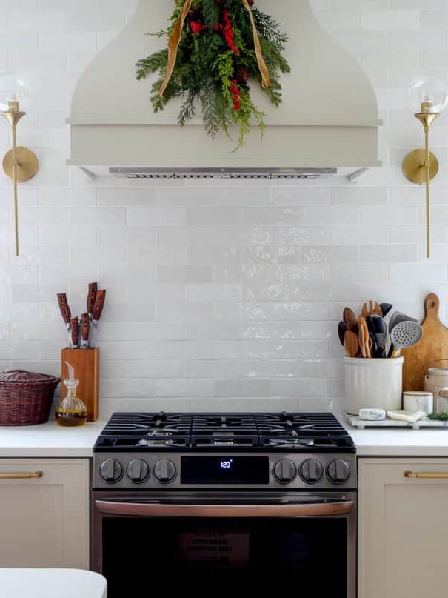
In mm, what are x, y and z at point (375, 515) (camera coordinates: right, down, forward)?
(540, 770, 2512)

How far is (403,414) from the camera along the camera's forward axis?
9.46ft

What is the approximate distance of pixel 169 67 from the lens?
97.5 inches

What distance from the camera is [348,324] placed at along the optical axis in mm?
3051

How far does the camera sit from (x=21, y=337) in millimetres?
3103

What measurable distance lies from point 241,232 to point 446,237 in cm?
91

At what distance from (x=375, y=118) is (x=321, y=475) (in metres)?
1.29

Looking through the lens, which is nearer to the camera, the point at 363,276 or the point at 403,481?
the point at 403,481

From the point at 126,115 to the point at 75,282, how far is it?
871 millimetres

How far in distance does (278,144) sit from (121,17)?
104 centimetres

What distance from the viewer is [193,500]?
2449 millimetres

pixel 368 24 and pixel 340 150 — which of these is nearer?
pixel 340 150

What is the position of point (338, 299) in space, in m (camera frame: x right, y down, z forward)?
(0.51, 0.00, 3.13)

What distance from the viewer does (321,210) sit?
123 inches

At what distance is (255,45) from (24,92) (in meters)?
0.99

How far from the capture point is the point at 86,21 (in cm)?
305

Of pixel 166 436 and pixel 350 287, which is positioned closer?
pixel 166 436

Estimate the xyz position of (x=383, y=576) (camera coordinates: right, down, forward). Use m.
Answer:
(0.57, 0.99, 2.51)

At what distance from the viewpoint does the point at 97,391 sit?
2.99 metres

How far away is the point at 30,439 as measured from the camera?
2.63 m

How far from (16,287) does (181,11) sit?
1.36 metres
